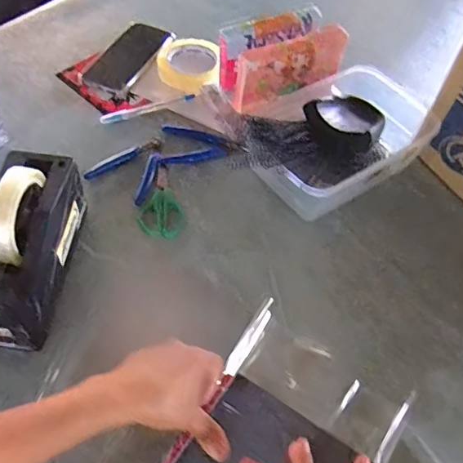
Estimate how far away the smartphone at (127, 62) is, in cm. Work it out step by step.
Edges: (155, 27), (97, 89)
True size parallel to the image plane ≈ 13.1 cm
Size in the image = sqrt((155 - 97)^2 + (89 - 27)^2) = 85 px
Focal length ≈ 500 px
Depth = focal length * true size / size in the image = 500 * 13.1 / 85 = 77.1 cm
